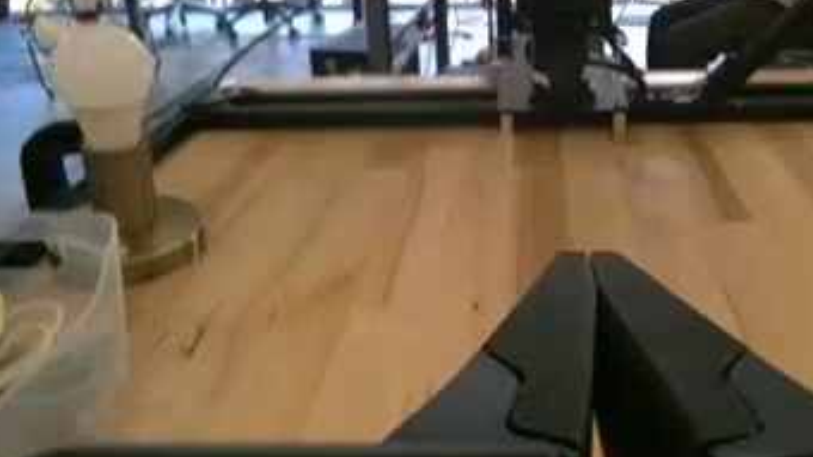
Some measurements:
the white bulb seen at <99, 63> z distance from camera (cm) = 46.1
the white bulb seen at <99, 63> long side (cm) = 7.9
